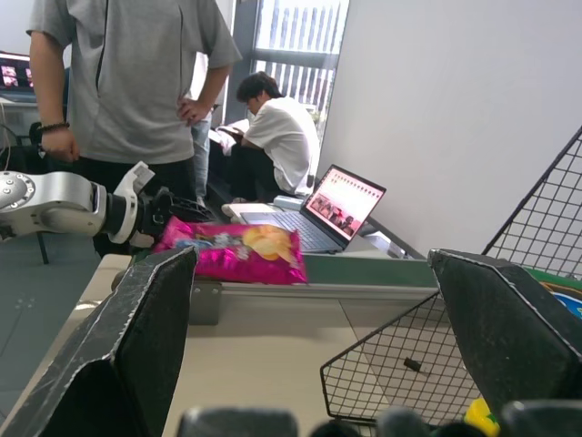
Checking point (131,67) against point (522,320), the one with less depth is point (522,320).
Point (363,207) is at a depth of 112 cm.
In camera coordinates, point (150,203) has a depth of 45 cm.
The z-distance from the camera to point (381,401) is 41 cm.
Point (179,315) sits 8 cm from the camera.
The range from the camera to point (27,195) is 35 cm.
